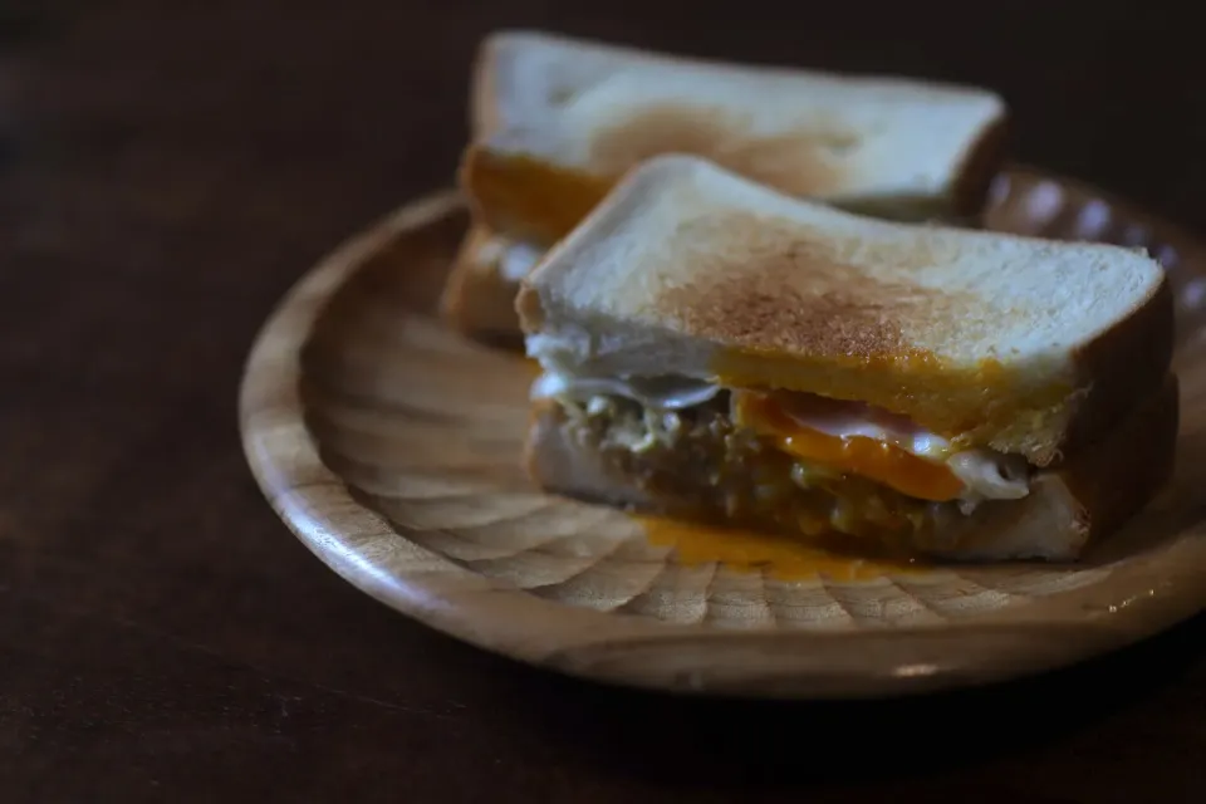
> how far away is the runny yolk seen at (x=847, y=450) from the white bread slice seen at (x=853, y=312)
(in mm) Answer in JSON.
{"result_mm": 28}
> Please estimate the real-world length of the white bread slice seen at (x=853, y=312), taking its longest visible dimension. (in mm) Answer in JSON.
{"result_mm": 117}
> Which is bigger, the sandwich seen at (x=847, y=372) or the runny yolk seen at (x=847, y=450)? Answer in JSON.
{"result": "sandwich"}
